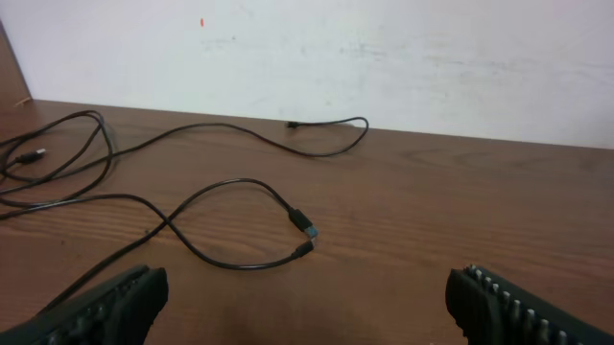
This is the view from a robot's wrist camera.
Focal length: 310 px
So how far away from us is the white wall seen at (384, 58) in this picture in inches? 21.5
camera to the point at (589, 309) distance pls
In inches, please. 11.5
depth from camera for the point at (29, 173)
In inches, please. 15.8
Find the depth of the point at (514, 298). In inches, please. 2.7
